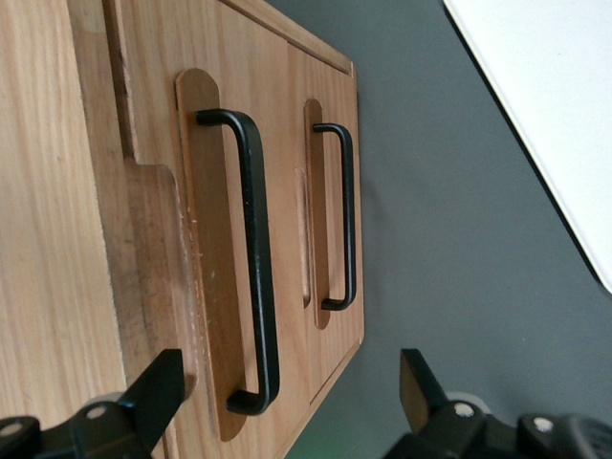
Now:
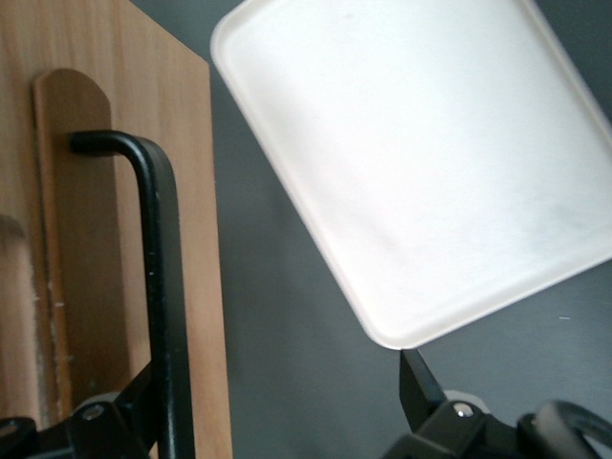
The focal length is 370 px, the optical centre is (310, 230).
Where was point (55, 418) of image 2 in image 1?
on the gripper
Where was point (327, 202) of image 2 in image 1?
[564, 147]
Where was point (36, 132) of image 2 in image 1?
moved
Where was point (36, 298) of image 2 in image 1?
moved
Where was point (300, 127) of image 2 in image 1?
[539, 66]
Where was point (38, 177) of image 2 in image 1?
moved
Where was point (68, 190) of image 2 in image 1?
moved
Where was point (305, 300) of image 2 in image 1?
[525, 250]
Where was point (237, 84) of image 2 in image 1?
[465, 23]
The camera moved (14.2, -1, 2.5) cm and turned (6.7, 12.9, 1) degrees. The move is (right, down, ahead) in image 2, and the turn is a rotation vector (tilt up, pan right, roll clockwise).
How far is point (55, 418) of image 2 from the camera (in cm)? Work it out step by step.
Same point in image 1: it moves with the camera, so can't triangulate
Depth by eye ≈ 11.7 cm
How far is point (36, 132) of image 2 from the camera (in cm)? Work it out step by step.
Same point in image 1: it moved, so can't triangulate
Depth by eye ≈ 11.6 cm
